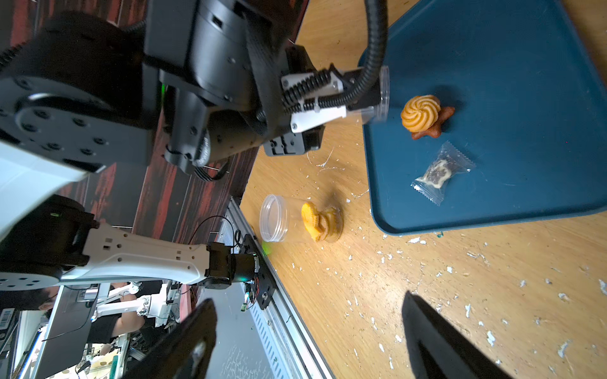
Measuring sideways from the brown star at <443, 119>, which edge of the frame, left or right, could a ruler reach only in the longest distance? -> left
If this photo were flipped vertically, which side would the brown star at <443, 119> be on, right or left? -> right
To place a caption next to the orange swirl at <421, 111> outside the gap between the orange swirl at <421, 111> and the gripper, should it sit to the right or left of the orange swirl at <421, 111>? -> right
